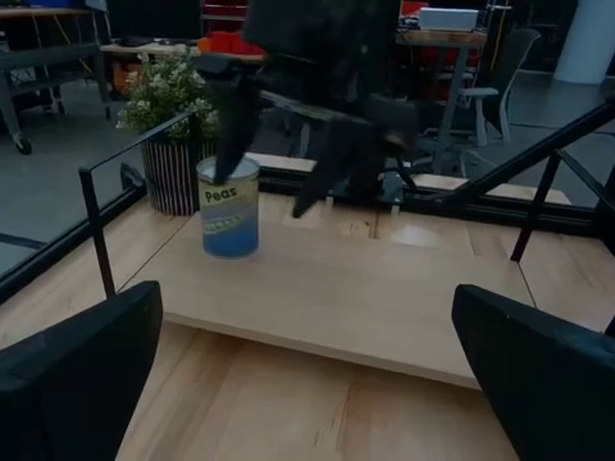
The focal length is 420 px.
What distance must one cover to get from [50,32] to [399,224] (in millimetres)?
4032

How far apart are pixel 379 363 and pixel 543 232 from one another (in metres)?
0.44

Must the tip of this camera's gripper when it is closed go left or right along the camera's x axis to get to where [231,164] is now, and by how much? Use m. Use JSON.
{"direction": "left", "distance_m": 0.065}

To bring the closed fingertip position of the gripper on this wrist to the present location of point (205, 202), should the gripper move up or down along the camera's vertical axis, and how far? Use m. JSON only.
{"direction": "up", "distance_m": 0.049}

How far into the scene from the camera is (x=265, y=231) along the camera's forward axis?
523 mm

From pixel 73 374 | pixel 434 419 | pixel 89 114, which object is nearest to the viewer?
pixel 73 374

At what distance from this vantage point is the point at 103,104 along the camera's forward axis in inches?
180.91

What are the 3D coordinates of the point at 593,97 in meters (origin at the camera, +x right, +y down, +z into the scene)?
(3.216, -1.495, 4.874)

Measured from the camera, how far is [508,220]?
0.67m

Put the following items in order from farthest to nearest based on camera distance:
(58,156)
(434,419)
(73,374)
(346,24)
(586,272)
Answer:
(58,156) > (586,272) > (434,419) > (346,24) > (73,374)

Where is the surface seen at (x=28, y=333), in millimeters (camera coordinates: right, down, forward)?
(-286, 106, 402)

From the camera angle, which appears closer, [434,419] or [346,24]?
[346,24]

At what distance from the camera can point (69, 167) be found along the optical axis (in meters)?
3.01

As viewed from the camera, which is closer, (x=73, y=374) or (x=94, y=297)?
(x=73, y=374)

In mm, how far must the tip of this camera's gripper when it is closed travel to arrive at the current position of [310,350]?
268

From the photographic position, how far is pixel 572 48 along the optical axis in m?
5.06

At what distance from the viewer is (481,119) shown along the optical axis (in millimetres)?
2682

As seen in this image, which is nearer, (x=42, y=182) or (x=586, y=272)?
(x=586, y=272)

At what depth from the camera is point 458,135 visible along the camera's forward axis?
9.151 feet

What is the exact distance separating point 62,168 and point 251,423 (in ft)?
10.67

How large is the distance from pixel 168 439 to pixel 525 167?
59.4 centimetres

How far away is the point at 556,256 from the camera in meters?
0.60

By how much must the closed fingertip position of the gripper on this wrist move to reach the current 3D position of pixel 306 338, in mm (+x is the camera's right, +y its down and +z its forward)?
(-4, 75, 256)

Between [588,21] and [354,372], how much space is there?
6033 mm

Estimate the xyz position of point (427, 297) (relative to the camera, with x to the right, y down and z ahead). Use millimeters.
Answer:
(120, 68, 427)

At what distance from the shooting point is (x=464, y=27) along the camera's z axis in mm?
2428

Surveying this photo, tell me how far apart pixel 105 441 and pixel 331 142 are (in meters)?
0.24
